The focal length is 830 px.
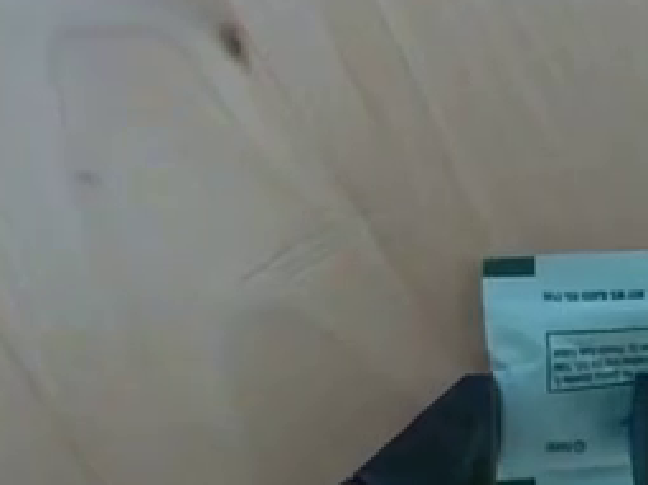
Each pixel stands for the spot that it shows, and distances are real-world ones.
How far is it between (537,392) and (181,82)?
0.055 m

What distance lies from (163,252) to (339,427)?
0.029 metres

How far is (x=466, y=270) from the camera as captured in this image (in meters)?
0.097

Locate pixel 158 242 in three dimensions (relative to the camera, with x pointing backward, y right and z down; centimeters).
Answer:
(-10.0, -1.9, 0.0)

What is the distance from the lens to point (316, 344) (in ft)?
0.325

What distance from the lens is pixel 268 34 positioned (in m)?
0.098

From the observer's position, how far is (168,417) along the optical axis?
0.331 feet

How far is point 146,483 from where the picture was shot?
0.102 meters

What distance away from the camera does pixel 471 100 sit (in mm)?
96

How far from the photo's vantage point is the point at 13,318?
102 millimetres

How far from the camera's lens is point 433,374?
0.322 ft

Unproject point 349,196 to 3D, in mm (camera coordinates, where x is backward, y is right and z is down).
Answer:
(-98, 3, -5)

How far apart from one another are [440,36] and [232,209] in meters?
0.032

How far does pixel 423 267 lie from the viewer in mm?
98

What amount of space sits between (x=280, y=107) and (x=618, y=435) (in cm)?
5.6

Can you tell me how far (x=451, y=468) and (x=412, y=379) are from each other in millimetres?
23

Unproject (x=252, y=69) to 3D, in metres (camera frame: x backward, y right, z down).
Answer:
(-0.098, -0.008, -0.020)
